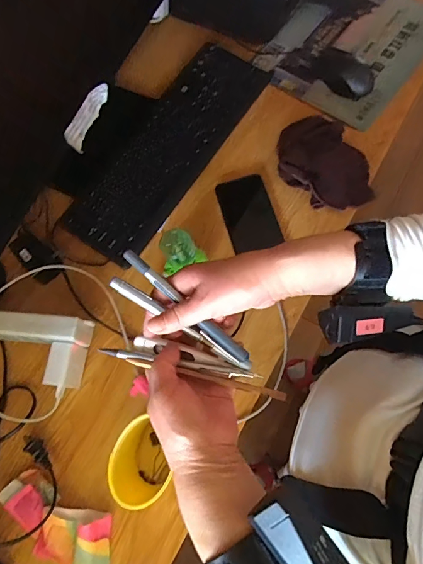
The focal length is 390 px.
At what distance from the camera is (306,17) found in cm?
72.6

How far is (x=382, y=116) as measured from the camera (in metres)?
0.664

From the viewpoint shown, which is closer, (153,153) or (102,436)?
(102,436)

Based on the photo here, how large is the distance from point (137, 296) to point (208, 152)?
38.5 centimetres

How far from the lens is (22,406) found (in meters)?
0.517

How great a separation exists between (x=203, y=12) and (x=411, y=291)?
71.8 centimetres

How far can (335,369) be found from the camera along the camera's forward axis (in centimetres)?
40.0

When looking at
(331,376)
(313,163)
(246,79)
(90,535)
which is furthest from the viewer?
(246,79)

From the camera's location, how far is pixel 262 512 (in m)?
0.247

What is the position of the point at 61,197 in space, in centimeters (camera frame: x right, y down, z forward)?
(-24.2, -13.7, 61.1)

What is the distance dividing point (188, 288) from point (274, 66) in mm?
569

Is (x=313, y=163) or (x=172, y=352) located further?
(x=313, y=163)

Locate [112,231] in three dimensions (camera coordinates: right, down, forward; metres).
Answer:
(-0.152, -0.077, 0.585)

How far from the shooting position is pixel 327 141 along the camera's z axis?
598 millimetres

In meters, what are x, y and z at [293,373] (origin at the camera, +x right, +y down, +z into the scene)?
(0.251, 0.280, 1.194)

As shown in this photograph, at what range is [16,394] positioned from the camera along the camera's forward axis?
528 mm

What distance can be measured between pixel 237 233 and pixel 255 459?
0.849m

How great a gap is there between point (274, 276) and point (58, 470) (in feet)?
1.354

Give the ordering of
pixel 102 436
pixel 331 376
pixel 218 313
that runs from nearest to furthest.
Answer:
pixel 218 313 < pixel 331 376 < pixel 102 436

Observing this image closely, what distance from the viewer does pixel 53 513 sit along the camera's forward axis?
1.517 feet

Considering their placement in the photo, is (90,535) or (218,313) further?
(90,535)

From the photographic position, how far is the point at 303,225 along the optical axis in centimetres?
60.2

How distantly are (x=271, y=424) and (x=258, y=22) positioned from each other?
3.461 ft
